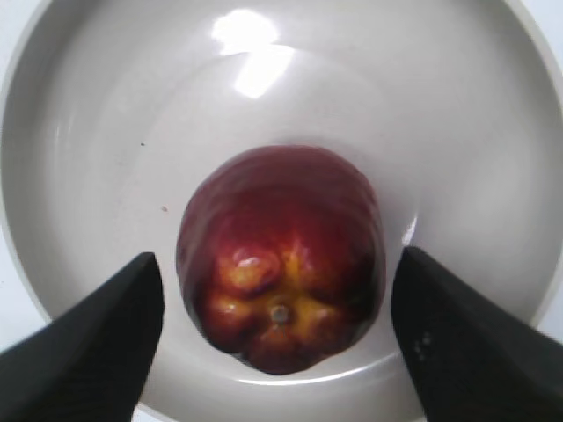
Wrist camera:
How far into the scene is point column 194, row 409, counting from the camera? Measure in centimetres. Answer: 19.4cm
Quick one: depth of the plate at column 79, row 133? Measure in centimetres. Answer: 17.2cm
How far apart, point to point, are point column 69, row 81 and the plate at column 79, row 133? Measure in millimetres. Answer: 20mm
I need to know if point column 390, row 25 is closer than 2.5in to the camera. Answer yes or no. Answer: No
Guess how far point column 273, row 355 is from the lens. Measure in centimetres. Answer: 10.7cm
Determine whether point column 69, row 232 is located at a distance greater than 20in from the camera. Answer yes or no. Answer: No
